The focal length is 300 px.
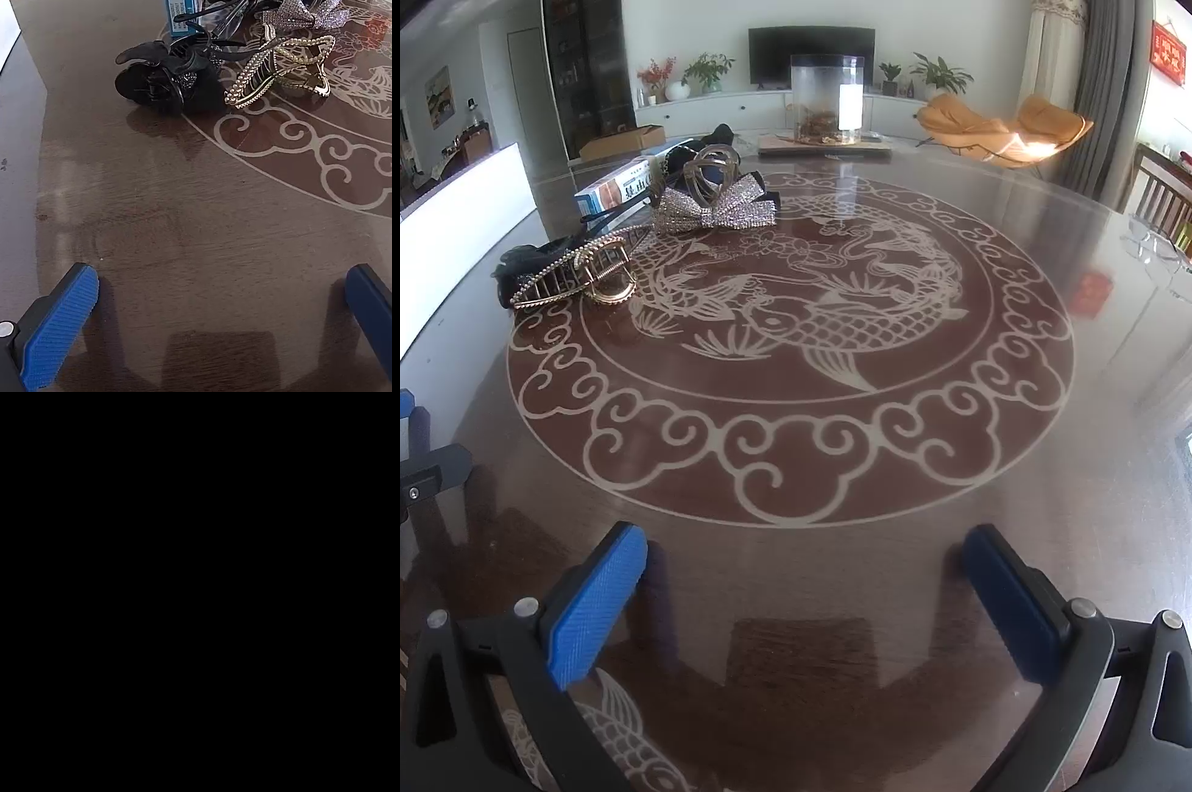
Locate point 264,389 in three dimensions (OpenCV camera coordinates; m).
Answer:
(0.024, 0.074, 0.093)

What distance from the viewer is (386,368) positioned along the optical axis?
64 mm

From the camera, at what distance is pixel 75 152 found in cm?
15.8

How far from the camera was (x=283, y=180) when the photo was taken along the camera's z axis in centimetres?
13.9

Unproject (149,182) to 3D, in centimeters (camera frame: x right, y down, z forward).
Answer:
(-2.3, -0.7, 14.4)

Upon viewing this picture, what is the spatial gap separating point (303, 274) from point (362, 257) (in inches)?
1.16

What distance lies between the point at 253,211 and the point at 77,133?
113 mm

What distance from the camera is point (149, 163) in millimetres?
150

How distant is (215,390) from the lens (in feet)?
0.310

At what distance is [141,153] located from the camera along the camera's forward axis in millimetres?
154

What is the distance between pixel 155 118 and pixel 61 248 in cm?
8.9

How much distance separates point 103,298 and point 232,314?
0.053 meters

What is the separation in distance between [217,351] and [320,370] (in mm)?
41

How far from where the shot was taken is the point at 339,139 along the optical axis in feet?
0.491

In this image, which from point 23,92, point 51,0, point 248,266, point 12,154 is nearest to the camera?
point 248,266

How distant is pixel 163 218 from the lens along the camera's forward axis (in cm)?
13.3

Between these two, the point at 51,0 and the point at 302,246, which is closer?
the point at 302,246

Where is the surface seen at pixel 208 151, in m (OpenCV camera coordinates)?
(0.006, -0.023, 0.151)

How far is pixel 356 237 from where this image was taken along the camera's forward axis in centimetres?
12.0

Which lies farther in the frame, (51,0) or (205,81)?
(51,0)

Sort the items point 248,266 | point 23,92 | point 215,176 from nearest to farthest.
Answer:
point 248,266
point 215,176
point 23,92

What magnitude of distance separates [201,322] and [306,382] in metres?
0.049

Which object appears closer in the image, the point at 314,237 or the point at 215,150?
the point at 314,237
